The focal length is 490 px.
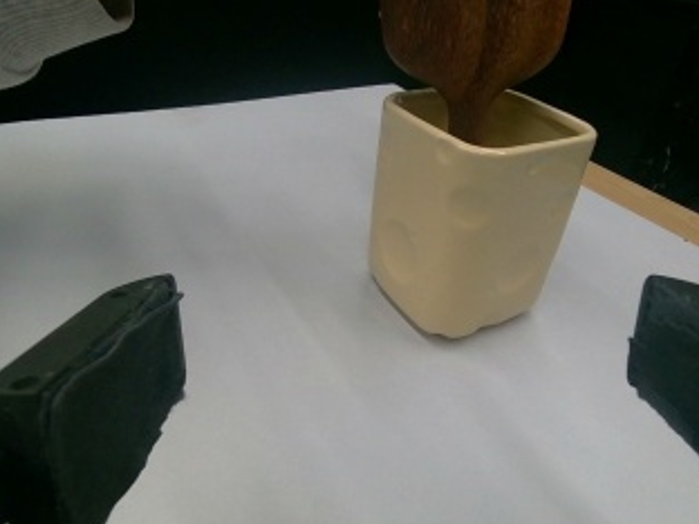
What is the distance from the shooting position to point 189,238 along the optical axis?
32.4 cm

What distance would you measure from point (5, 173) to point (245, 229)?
202mm

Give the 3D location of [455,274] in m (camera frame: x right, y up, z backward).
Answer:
(0.050, -0.006, -0.227)

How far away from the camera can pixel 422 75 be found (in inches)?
9.12

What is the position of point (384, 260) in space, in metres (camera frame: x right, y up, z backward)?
(0.019, 0.001, -0.270)

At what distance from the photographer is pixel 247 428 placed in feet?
0.692

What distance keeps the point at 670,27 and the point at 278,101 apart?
1253 mm

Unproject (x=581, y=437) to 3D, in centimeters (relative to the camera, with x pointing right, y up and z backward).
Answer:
(10.4, -7.9, -21.4)

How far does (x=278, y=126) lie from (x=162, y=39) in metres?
0.191

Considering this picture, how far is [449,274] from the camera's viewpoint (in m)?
0.227

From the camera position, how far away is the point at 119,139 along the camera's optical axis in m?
0.438

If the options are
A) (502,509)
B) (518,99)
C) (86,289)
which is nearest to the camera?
(502,509)

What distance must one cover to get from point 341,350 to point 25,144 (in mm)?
351

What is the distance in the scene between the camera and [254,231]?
335 millimetres

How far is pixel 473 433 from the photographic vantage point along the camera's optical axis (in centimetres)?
21.4

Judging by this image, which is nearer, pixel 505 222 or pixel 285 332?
pixel 505 222

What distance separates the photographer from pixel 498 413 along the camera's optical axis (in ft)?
0.733

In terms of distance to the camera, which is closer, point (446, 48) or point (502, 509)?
point (502, 509)

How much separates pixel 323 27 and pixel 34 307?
0.519m

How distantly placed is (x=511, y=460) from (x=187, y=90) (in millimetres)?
549

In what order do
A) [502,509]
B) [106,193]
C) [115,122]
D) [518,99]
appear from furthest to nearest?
[115,122]
[106,193]
[518,99]
[502,509]

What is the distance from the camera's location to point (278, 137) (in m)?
0.464

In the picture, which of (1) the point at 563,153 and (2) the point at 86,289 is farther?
(2) the point at 86,289
